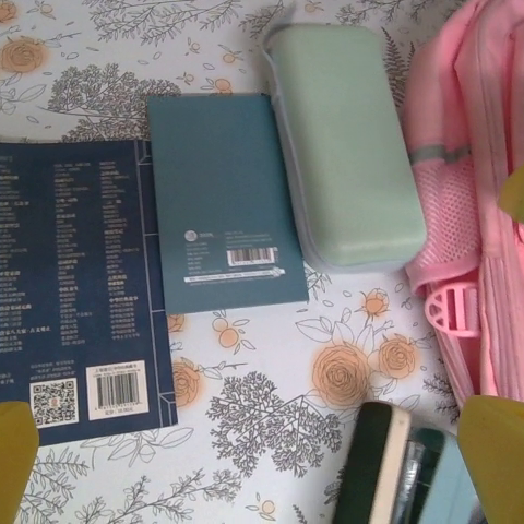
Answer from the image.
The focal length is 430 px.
Plotting raw top-origin pixel (x, y) centers on a standard y-up chart, which point sits nearer the chart's top, the dark blue booklet located at (44, 283) or the teal notebook located at (228, 201)? the dark blue booklet
Looking from the bottom of the picture upward, is the dark blue booklet located at (44, 283) seen earlier than the teal notebook located at (228, 201)? yes
If this camera image were flipped horizontally once, which side of the dark blue booklet located at (44, 283) would the teal notebook located at (228, 201) be on: left or right? left
If the picture were rotated 90 degrees to the right, would the teal notebook located at (228, 201) sit below or above the dark blue booklet located at (44, 283)? below
Taking x to grow rightward, would the offset dx = x_centre - x_object for the green case located at (349, 143) be positive or negative? negative
